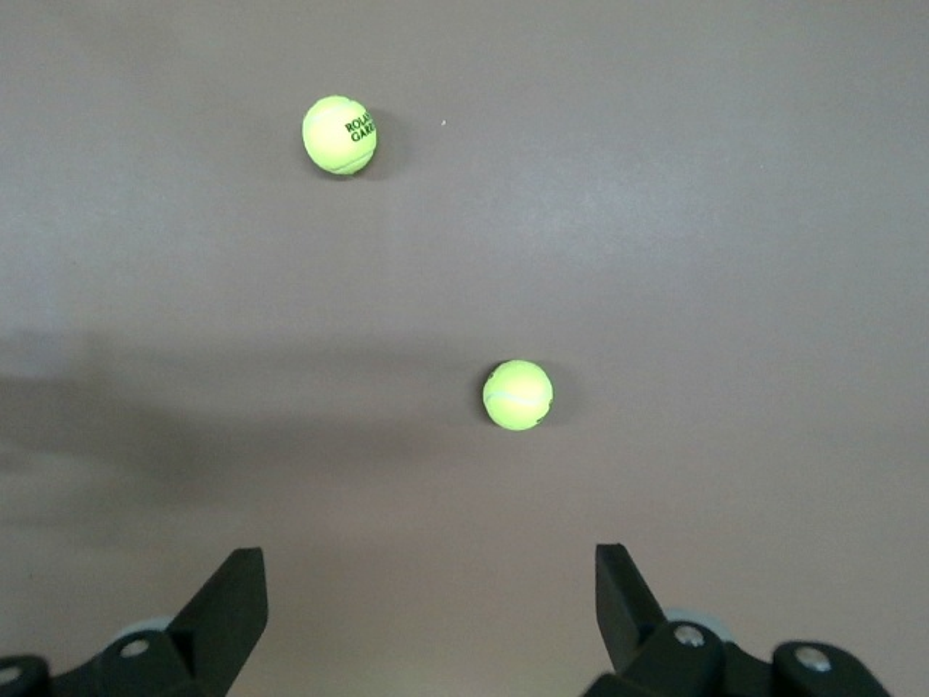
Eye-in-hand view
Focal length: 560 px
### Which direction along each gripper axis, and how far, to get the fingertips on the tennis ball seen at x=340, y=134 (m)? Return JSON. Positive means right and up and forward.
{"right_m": -0.100, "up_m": 0.212, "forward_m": 0.363}

